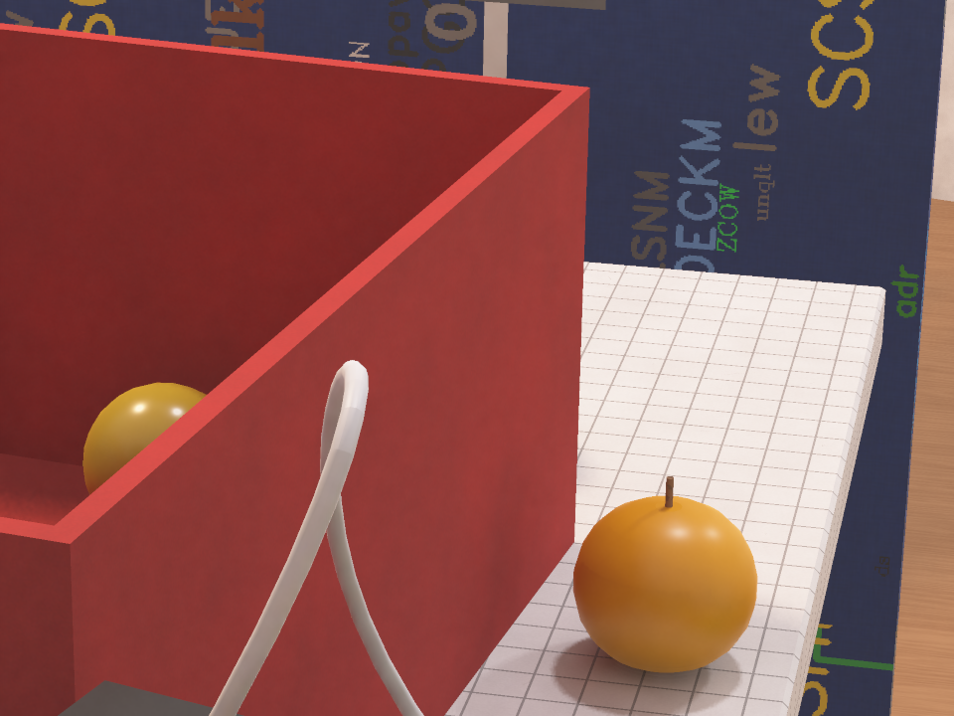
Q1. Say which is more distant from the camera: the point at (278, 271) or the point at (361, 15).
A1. the point at (361, 15)

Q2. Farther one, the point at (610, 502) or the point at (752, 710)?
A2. the point at (610, 502)

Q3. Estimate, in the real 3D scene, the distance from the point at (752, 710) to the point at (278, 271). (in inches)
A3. approximately 9.6 inches

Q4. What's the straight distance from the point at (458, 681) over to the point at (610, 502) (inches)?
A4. approximately 6.6 inches

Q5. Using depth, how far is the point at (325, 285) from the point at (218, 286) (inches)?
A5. approximately 1.7 inches

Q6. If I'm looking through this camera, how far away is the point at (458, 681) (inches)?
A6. approximately 37.2 inches

